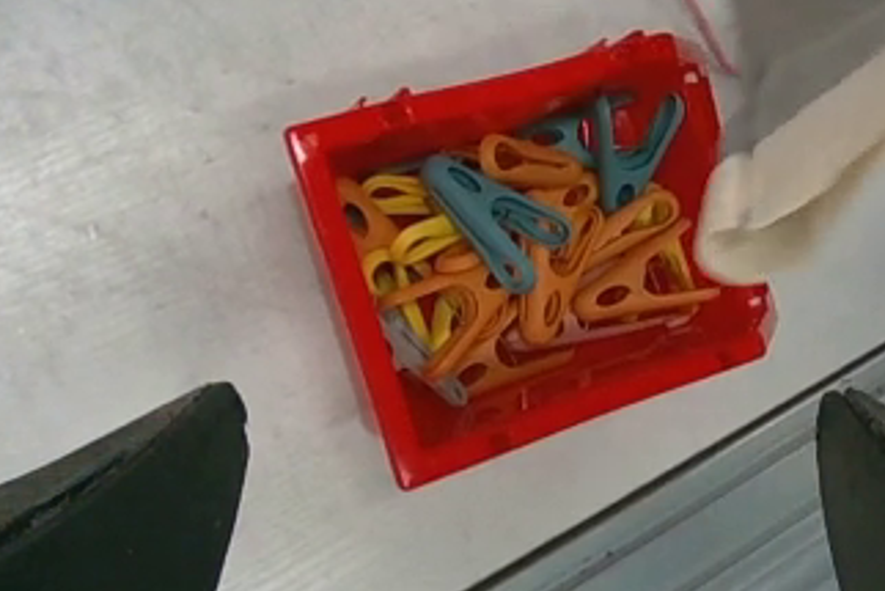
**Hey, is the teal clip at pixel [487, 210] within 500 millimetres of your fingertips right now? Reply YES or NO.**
YES

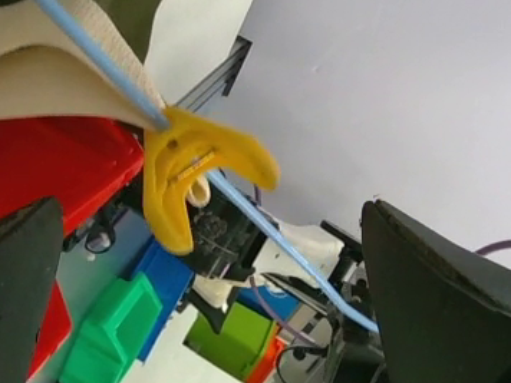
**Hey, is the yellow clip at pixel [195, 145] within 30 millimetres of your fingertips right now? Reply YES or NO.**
YES

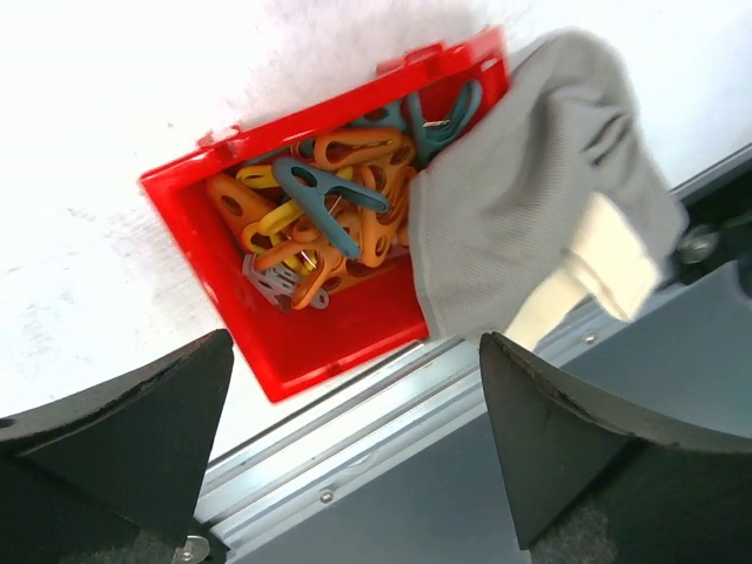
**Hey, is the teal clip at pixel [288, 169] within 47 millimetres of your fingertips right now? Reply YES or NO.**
NO

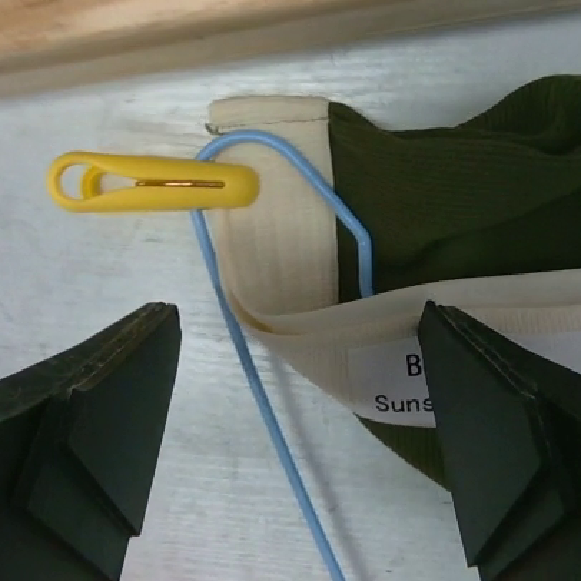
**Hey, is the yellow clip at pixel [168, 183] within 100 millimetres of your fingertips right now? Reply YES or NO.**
YES

